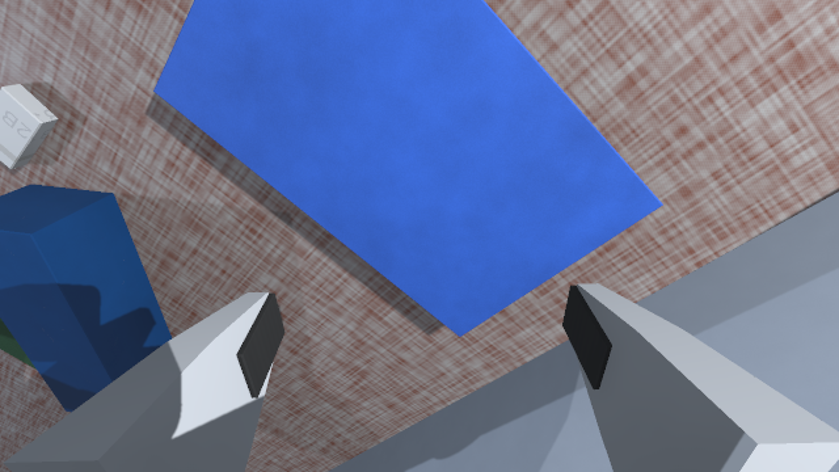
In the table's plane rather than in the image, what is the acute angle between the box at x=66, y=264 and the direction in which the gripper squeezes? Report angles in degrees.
86°
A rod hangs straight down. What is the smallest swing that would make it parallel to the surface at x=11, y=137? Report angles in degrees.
90°
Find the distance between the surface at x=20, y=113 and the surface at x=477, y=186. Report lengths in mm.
299 mm
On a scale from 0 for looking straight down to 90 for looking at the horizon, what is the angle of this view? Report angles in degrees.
32°
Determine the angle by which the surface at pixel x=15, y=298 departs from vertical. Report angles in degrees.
90°
